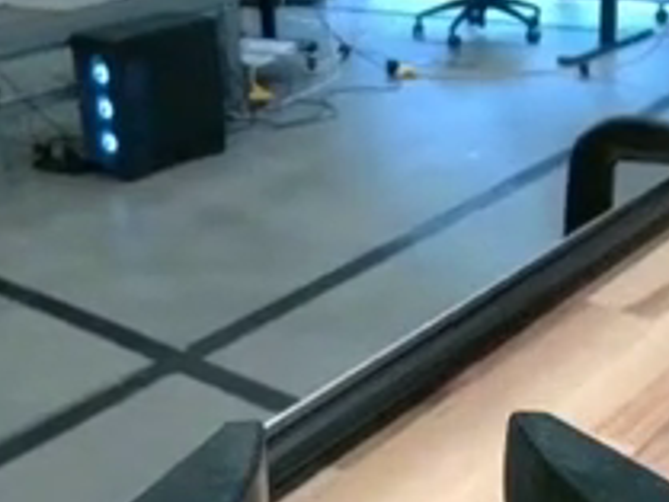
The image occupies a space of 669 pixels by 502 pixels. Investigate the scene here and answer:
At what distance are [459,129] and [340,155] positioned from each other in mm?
501

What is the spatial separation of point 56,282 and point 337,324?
32.46 inches

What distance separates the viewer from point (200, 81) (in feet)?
11.69

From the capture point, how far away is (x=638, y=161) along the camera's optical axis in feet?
2.35

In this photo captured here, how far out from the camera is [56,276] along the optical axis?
2.78 metres

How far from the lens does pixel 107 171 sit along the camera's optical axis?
3.51 metres

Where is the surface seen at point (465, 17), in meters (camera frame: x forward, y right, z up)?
(5.338, 0.657, 1.182)

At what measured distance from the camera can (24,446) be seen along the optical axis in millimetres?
1996

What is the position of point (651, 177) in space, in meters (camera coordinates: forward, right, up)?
(0.738, 0.220, 0.051)

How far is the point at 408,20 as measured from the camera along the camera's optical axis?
5.63 meters

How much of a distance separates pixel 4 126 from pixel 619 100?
2.35 meters

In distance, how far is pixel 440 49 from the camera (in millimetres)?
5088

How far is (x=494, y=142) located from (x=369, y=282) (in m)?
1.23

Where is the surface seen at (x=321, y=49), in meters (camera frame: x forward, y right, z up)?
(5.036, -0.069, 0.968)

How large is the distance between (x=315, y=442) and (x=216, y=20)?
3.36m

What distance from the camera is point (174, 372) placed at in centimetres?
225.4

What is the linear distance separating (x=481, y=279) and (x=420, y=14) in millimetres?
3090

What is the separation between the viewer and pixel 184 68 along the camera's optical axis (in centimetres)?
350.8
